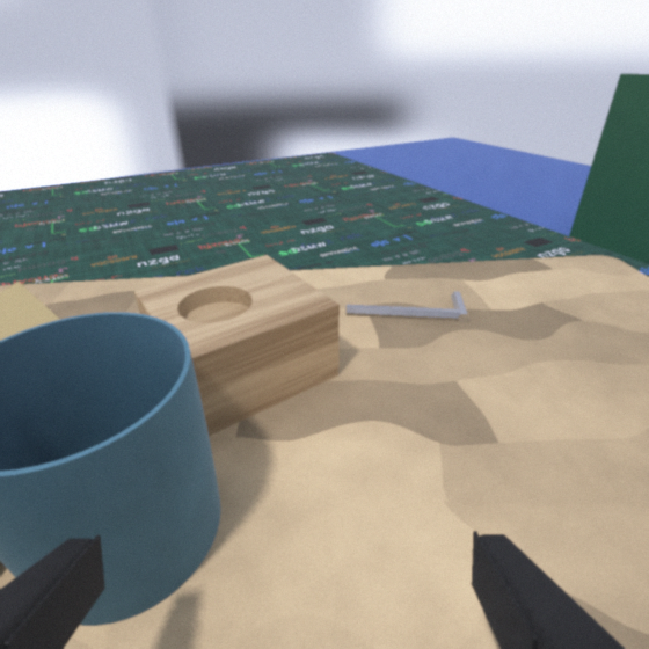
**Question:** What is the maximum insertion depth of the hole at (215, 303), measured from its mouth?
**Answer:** 0.4 inches

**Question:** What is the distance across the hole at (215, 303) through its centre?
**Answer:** 1.4 inches

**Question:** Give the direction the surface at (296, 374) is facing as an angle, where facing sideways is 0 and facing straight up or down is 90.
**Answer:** 0 deg

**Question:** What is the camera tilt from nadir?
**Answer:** 57 deg

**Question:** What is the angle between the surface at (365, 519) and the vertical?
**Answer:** 90 deg

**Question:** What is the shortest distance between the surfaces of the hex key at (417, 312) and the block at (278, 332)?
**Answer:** 1.6 inches

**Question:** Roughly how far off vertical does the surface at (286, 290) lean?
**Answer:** 90 deg

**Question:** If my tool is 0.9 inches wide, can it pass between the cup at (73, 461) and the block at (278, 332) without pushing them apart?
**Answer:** no

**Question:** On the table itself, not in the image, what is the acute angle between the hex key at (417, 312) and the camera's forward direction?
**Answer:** 84 deg

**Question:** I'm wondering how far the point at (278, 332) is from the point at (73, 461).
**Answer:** 4.2 inches

